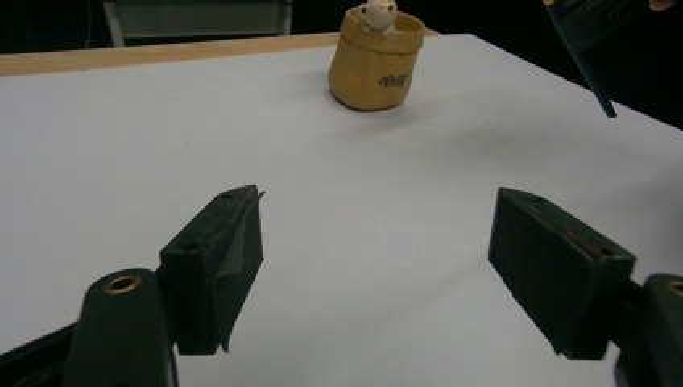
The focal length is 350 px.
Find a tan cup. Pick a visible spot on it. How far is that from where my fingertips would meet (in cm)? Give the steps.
Where the fingertips would meet: pixel (371, 217), depth ~ 11.4 cm
Tan cup: pixel (372, 62), depth ~ 31.6 cm
Forward = object depth - fingertip depth = 31.6 - 11.4 = 20.2 cm
Right of the fingertips ~ 1.9 cm
Down from the fingertips ~ -12.7 cm
Straight-line distance = sqrt(forward**2 + right**2 + down**2) = sqrt(20.2**2 + 1.9**2 + (-12.7)**2) = 23.9 cm
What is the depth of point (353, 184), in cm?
26.5
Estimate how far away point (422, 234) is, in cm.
23.7
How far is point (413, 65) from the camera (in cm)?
34.4
